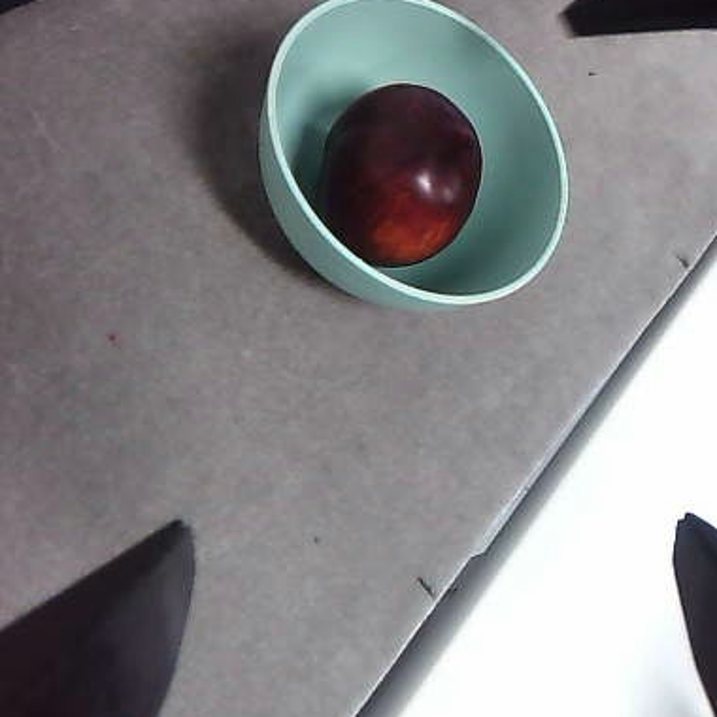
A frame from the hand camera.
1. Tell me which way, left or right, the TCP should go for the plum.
left
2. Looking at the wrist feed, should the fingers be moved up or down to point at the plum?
Up, as the camera sees it.
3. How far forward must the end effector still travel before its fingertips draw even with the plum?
19.1 cm along the approach axis.
